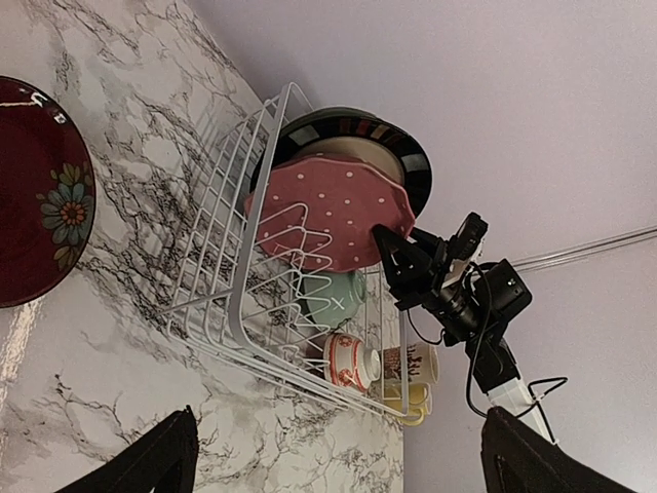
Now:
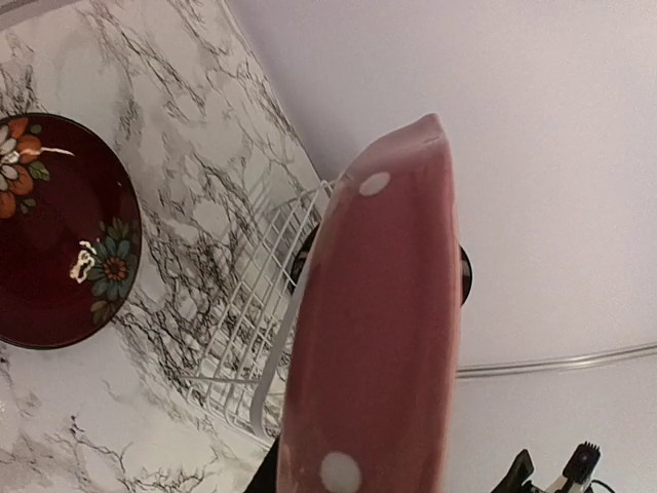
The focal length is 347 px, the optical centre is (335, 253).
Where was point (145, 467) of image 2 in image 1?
[140, 416]
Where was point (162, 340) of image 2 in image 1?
[132, 280]
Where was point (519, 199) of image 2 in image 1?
[469, 99]
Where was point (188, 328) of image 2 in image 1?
[156, 264]
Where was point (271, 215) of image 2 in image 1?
[221, 143]
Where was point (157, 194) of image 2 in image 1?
[104, 137]
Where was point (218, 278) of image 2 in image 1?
[178, 211]
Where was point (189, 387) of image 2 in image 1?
[167, 323]
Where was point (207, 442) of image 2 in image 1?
[198, 379]
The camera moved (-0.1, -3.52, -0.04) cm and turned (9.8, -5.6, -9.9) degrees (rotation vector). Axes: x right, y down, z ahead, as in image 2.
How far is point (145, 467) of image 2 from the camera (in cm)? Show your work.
Same point in image 1: (140, 416)
Lens distortion: too large to triangulate
Depth by eye ≈ 21.9 cm
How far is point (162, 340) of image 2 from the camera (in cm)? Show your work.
Same point in image 1: (132, 280)
Lens distortion: too large to triangulate
Depth by eye ≈ 26.7 cm
